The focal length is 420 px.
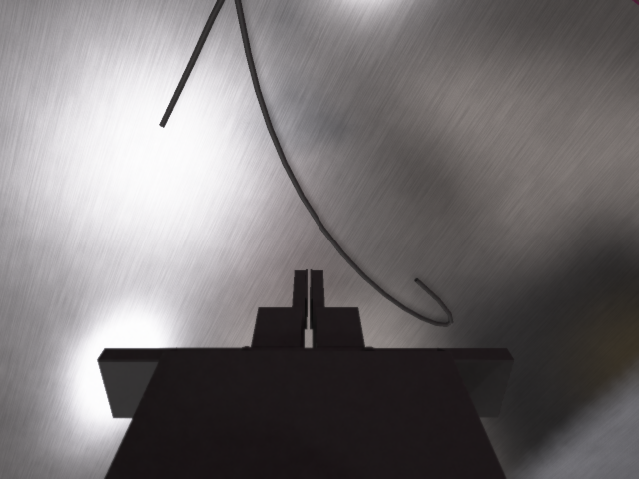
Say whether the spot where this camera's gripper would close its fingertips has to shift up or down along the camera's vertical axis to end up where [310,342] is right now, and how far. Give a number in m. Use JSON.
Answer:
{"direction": "down", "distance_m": 0.063}

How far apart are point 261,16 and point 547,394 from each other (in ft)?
1.255

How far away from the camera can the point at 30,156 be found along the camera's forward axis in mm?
251

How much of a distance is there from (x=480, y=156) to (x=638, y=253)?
15.5 centimetres

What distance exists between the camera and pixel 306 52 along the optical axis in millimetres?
235

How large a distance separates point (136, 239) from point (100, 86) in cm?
9.7

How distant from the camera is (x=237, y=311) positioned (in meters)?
0.313

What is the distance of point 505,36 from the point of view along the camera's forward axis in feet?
0.781

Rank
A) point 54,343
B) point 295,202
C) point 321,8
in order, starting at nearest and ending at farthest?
point 321,8
point 295,202
point 54,343

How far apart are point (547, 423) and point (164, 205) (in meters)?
0.392

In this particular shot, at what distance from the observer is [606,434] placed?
1.346 ft

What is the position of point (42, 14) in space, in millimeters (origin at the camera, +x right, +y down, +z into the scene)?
(-144, -117, 218)

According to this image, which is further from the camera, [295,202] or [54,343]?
[54,343]

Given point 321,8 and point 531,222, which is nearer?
point 321,8

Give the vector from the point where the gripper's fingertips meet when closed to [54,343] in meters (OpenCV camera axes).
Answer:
(-0.194, 0.060, 0.140)

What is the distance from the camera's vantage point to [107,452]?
14.72 inches

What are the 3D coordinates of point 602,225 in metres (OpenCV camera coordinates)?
(0.202, -0.010, 0.300)

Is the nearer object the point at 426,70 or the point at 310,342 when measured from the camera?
the point at 426,70

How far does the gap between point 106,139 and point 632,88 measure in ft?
1.046

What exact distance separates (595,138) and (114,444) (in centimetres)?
44.5

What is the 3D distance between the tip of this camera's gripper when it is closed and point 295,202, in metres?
0.110

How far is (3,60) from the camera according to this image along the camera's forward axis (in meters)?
0.227

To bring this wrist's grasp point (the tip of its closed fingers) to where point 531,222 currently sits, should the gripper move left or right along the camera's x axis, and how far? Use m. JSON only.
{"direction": "right", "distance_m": 0.153}

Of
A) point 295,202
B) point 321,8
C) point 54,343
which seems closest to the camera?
point 321,8

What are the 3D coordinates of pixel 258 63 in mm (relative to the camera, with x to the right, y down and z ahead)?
(-34, -99, 236)

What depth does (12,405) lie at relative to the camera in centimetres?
34.1

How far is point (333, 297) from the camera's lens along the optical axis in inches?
12.33
